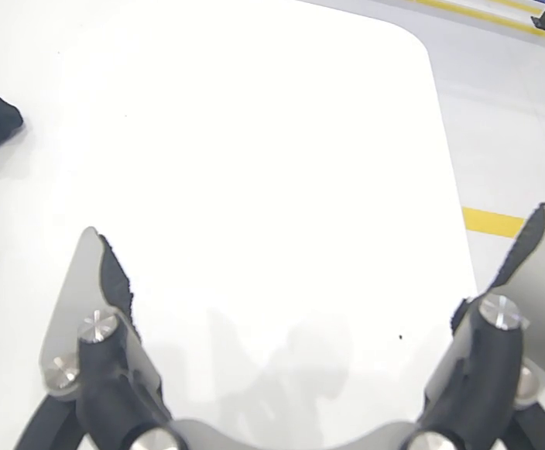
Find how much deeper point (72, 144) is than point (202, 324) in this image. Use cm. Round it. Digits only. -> 5
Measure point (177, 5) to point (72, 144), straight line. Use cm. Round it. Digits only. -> 20
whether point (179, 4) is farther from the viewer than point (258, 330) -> yes
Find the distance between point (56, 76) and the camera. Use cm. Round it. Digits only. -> 30
